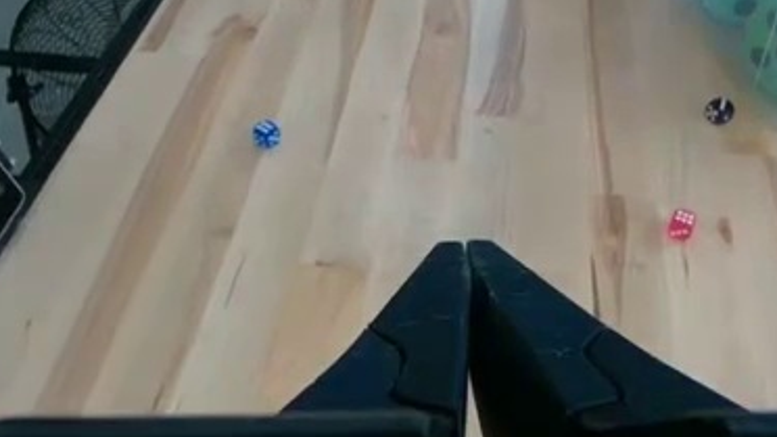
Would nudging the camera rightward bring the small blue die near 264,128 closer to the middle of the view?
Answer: no
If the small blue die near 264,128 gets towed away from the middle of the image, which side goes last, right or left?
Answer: right
